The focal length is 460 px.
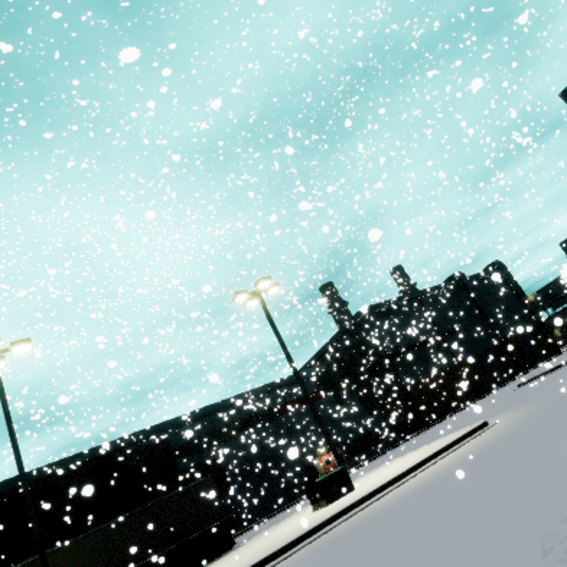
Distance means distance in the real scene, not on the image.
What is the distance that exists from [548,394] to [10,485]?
119 feet

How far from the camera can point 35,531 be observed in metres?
14.5

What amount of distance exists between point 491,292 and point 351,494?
196 feet

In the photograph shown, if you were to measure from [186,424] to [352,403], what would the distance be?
16720 mm

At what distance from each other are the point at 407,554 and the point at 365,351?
53.2 metres

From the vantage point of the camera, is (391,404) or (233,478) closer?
(233,478)

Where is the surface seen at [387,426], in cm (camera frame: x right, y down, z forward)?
(1135, 1552, 4852)

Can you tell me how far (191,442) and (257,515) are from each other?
857 centimetres

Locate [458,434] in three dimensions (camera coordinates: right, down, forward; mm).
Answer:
(6985, 6068, 17683)

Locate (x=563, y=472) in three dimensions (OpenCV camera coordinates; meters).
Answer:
(3.88, 2.63, 6.03)

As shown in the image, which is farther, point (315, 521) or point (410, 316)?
point (410, 316)

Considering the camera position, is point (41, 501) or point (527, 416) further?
point (41, 501)

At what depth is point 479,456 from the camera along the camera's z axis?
11.4 meters

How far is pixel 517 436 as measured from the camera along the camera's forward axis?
11323 millimetres

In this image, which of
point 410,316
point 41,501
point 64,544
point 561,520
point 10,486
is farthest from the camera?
point 410,316

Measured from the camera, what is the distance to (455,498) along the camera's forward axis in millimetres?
8083

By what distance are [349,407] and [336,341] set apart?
14898 mm

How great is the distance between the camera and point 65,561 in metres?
21.1

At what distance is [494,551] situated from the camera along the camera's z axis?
4.58 metres

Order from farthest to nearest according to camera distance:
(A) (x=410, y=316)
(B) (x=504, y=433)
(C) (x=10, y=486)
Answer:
1. (A) (x=410, y=316)
2. (C) (x=10, y=486)
3. (B) (x=504, y=433)

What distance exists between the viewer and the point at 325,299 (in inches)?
520

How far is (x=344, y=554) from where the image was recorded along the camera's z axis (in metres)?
8.47

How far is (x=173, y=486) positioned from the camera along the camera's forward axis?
2858 cm
